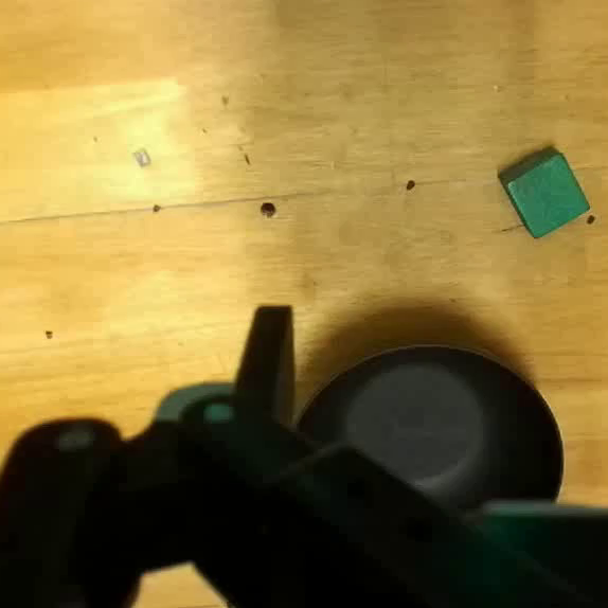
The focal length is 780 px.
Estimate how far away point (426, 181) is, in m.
0.487
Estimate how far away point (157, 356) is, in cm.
52.4
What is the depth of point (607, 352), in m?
0.518
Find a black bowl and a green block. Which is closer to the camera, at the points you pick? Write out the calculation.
Black bowl: at (424, 423), depth ≈ 54.1 cm
Green block: at (547, 193), depth ≈ 47.7 cm
Depths: 47.7 < 54.1
Closer: green block
